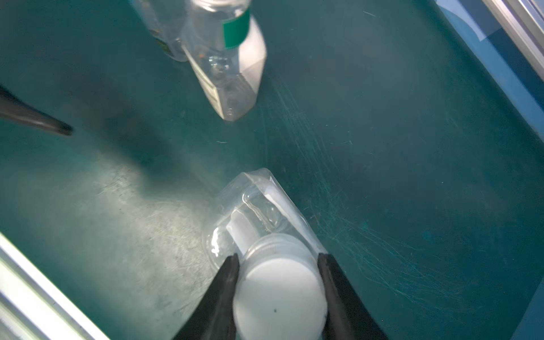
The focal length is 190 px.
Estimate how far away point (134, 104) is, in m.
0.261
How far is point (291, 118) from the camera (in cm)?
29.8
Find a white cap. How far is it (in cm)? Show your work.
Pixel: (280, 302)
Edges: (236, 286), (323, 286)
Apparent size = 323 − 236 = 87 px
Real size ≈ 3.5 cm
Depth = focal length × real size ÷ apparent size = 190 × 3.5 ÷ 87 = 7.6 cm
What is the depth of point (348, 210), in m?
0.306
